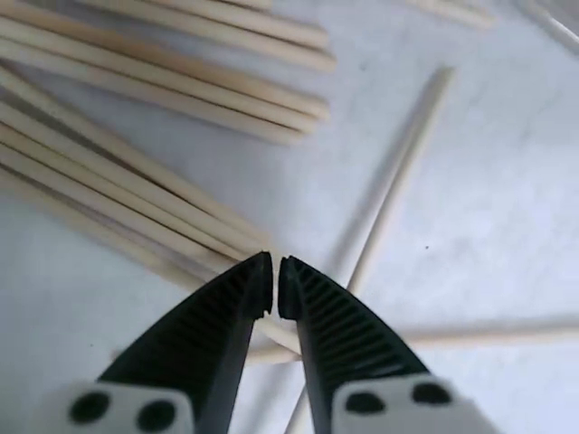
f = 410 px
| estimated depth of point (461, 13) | 14 cm |
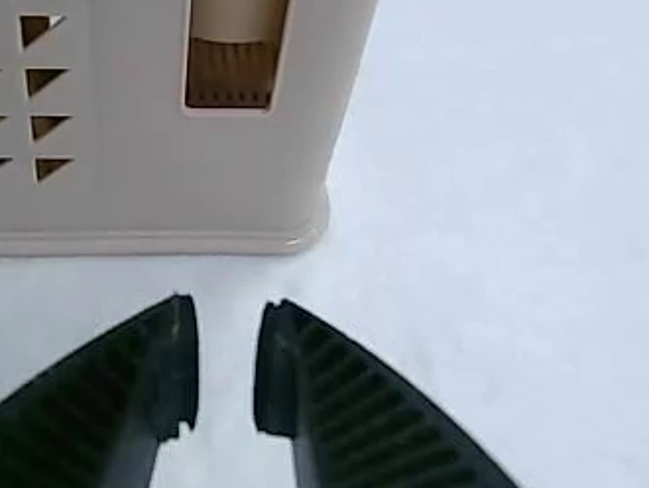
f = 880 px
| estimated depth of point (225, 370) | 24 cm |
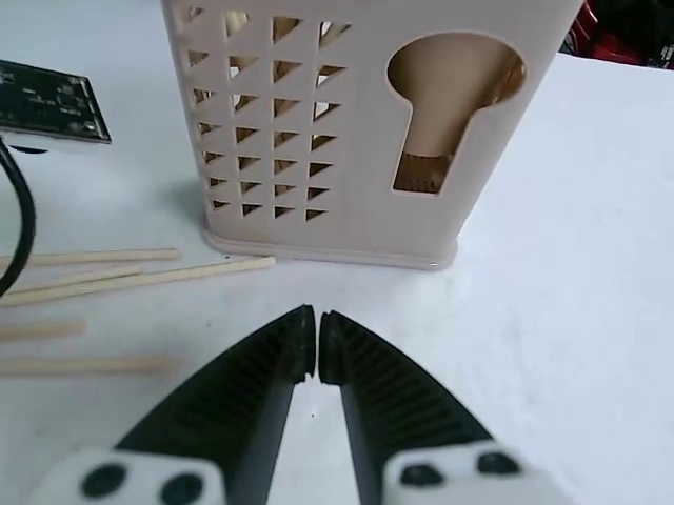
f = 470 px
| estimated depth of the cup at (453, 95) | 18 cm |
